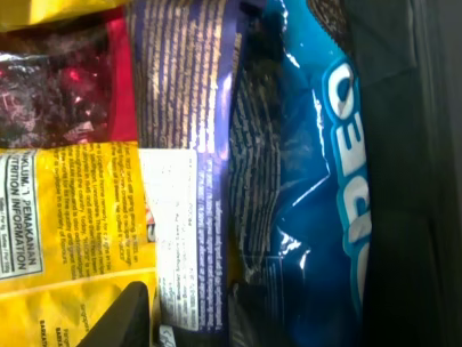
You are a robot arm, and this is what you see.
The horizontal direction the glossy blue snack packet at pixel (299, 191) must move in the image to reach the yellow packet at pixel (10, 247) is left.
For the glossy blue snack packet at pixel (299, 191) versus the yellow packet at pixel (10, 247) in the camera frame, the vertical direction is up.
